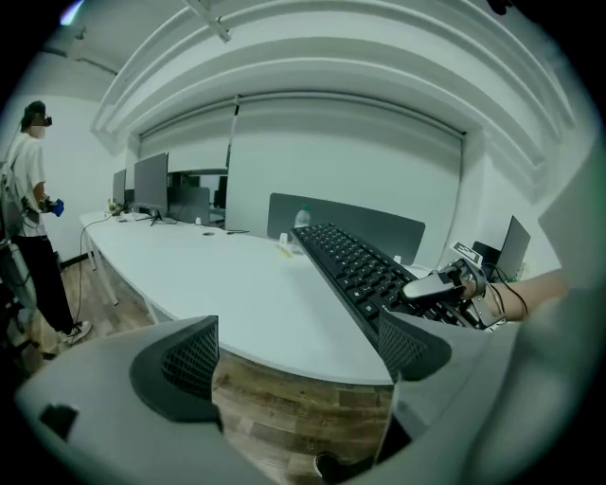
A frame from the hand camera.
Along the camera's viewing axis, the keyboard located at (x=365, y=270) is 24.6 centimetres out.
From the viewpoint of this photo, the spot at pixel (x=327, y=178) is 88.8 centimetres away.
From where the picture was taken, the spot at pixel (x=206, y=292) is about 31.0 centimetres away.
